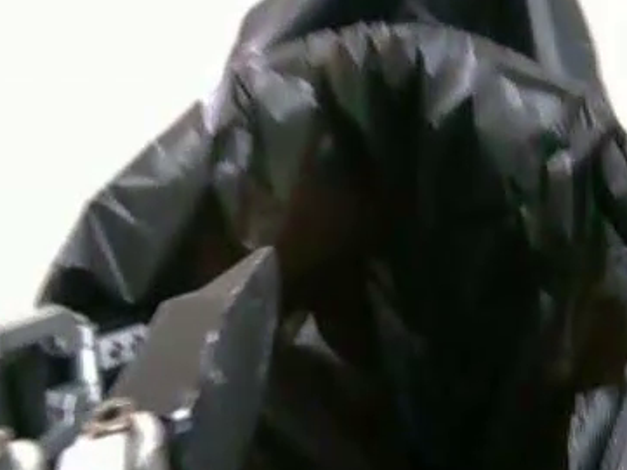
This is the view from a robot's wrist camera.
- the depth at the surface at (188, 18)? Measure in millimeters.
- Its depth is about 461 mm.
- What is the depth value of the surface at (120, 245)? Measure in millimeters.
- I'd estimate 245 mm.
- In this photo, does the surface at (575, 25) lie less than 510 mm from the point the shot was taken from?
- Yes
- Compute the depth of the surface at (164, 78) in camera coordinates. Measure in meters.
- Approximately 0.484 m.
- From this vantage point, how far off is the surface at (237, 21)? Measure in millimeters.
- The depth is 442 mm.
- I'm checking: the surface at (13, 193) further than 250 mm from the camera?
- Yes
